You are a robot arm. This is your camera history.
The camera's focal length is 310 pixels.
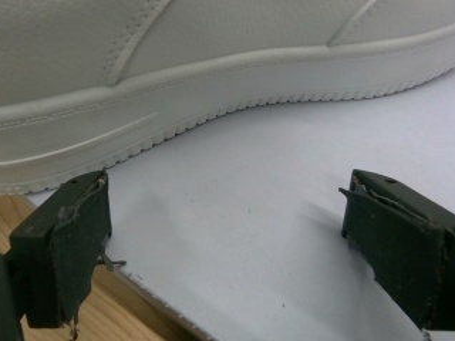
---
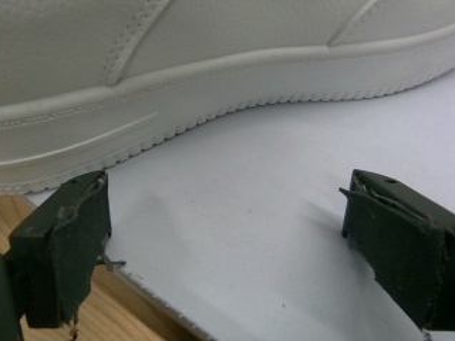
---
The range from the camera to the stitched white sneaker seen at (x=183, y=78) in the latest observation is 4.0 inches.
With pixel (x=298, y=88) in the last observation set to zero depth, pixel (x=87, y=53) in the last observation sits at -2.1 inches.
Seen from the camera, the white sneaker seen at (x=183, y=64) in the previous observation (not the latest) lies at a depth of 3.9 inches.
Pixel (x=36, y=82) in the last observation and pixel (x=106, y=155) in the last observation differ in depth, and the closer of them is pixel (x=36, y=82) in the last observation.
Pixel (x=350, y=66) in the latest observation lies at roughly 5.1 inches from the camera.
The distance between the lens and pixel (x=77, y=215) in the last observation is 2.6 inches.
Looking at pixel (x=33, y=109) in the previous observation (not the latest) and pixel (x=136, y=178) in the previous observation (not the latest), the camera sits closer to pixel (x=33, y=109) in the previous observation (not the latest).
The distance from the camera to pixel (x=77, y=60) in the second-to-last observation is 3.1 inches.
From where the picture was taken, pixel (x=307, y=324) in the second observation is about 3.5 inches away.
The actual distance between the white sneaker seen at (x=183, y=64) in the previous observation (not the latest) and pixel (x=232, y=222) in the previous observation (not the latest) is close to 2.2 inches.
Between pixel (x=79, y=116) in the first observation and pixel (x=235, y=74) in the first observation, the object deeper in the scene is pixel (x=235, y=74) in the first observation.
